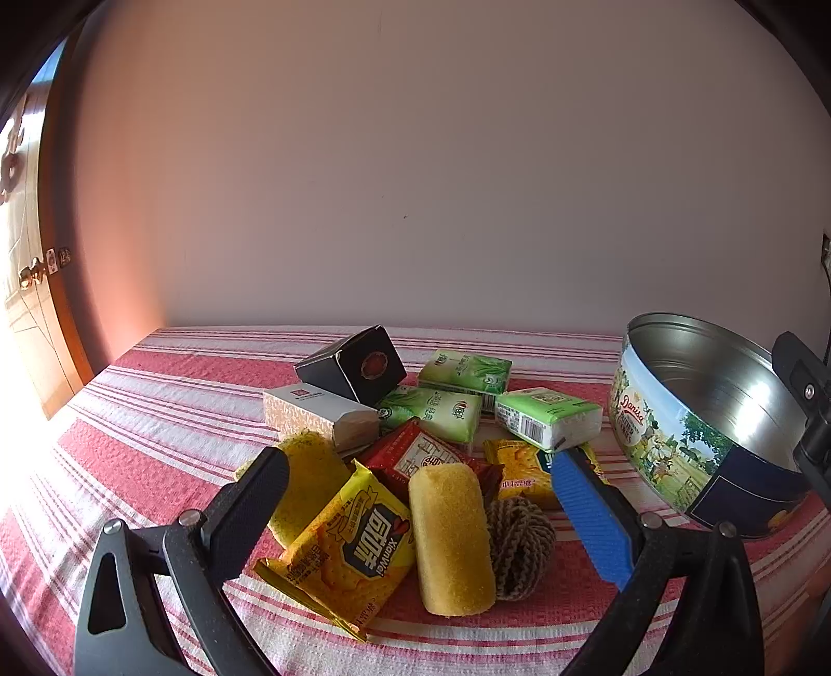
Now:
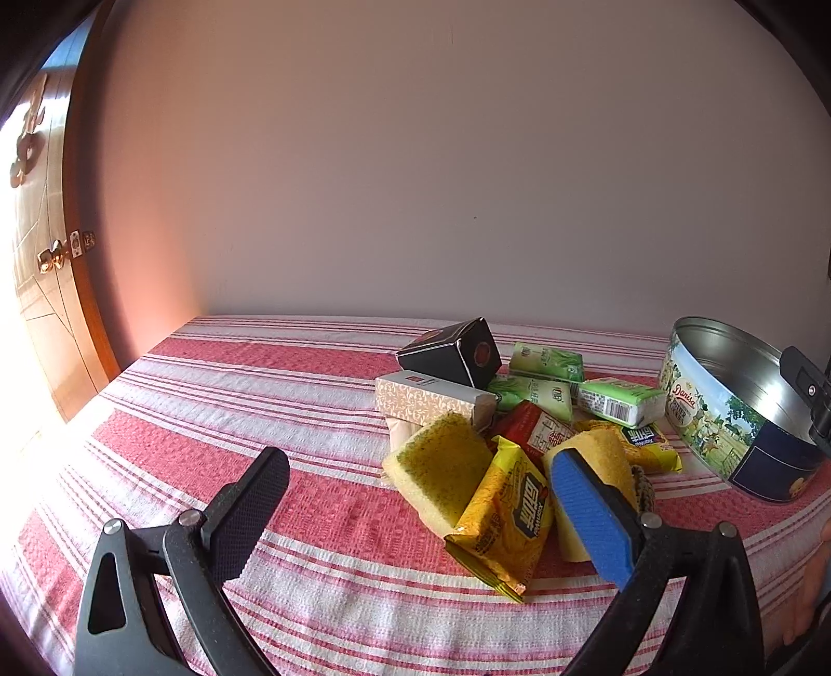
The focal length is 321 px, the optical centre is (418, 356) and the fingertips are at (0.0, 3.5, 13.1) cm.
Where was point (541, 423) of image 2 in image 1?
[417, 446]
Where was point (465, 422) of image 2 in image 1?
[322, 442]
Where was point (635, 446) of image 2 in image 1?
[544, 475]
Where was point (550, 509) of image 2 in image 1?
[410, 546]
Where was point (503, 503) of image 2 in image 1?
[329, 535]
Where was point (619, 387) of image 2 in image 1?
[540, 401]
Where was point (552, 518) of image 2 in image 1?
[413, 556]
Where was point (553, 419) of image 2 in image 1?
[434, 442]
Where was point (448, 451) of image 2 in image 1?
[297, 471]
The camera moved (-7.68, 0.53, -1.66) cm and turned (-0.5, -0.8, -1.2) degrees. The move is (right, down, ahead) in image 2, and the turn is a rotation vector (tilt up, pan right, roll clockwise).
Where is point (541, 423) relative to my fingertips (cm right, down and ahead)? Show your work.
Same point in image 1: (417, 446)
Lens distortion: too large to triangulate
Estimated depth ≈ 18.8 cm
Right of the camera ≈ 7.8 cm
Down from the camera ≈ 4.2 cm
From the fingertips = (right, down, depth) − fingertips = (7.8, 4.2, 18.8) − (0.0, 3.5, 13.1) = (7.8, 0.7, 5.7) cm
Between the fingers? no
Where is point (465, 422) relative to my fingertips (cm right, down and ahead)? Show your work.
Same point in image 1: (322, 442)
Lens distortion: small
Corrected for the turn = (322, 442) rotated by (0.5, 0.8, 1.2) degrees = (325, 437)
Disparity in x = 325 − 465 = -140 px
Pixels from centre = 325 − 418 = -93 px
Depth = (focal length × move right − pixels from centre × move ahead) ÷ disparity = (321 × (-7.68) − (-93) × (-1.66)) ÷ (-140) = (-2465.28 − 154.38) ÷ (-140) = -2619.66 ÷ (-140) = 18.7 cm
Right of the camera = (x − centre x) × depth ÷ focal length = (465 − 418) × 18.7 ÷ 321 = 2.7 cm
Down from the camera = (y − centre y) × depth ÷ focal length = (422 − 356) × 18.7 ÷ 321 = 3.8 cm
From the fingertips = (right, down, depth) − fingertips = (2.7, 3.8, 18.7) − (0.0, 3.5, 13.1) = (2.7, 0.3, 5.6) cm
Between the fingers? no
